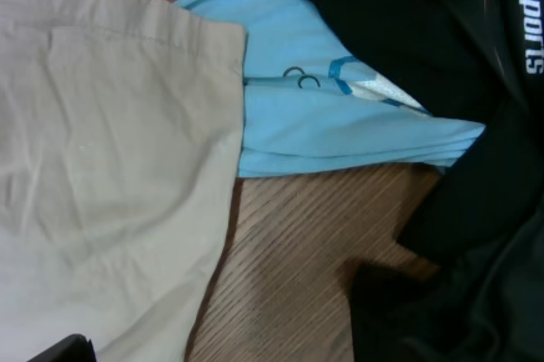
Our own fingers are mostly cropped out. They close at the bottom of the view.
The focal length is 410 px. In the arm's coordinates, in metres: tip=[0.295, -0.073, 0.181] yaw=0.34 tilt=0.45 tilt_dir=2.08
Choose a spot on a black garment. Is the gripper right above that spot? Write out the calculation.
Black garment: pixel (517, 59)
Spot straight below the gripper: (263, 262)
Error right in the image ≈ 0.142 m
Error up in the image ≈ 0.122 m
Image right, in the arm's axes = (cos(yaw), sin(yaw)) = (cos(0.34), sin(0.34)) = (0.943, 0.333)
Image up, in the arm's axes = (-sin(yaw), cos(yaw)) = (-0.333, 0.943)
Move = error right · image right + error up · image up = 0.142 · (0.943, 0.333) + 0.122 · (-0.333, 0.943) = (0.093, 0.162) m
Goal = tip + move = (0.295, -0.073) + (0.093, 0.162) = (0.388, 0.089) m
Distance to move = √(0.093² + 0.162²) = 0.187 m
Lined up (within 0.02 m)? 0.187 ≥ 0.02, so no
